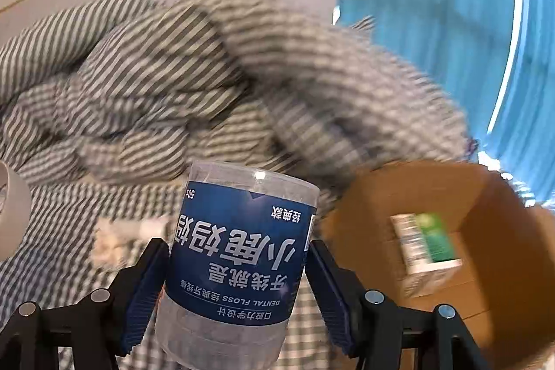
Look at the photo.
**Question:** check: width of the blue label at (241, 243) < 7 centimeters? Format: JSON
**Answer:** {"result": true}

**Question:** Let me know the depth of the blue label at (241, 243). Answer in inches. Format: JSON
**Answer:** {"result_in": 3.6}

